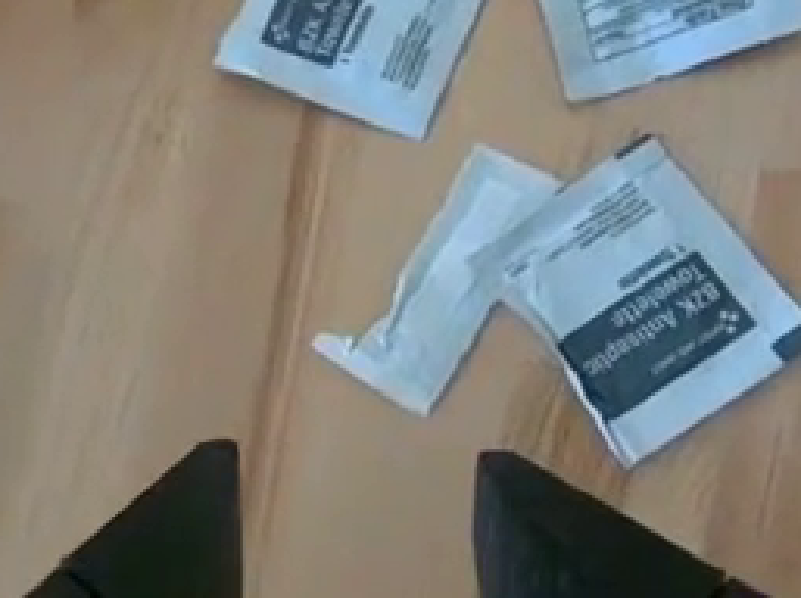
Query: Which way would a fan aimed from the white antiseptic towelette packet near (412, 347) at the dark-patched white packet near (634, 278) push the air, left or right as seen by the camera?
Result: right
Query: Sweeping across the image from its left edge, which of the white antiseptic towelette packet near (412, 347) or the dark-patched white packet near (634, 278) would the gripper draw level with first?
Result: the white antiseptic towelette packet
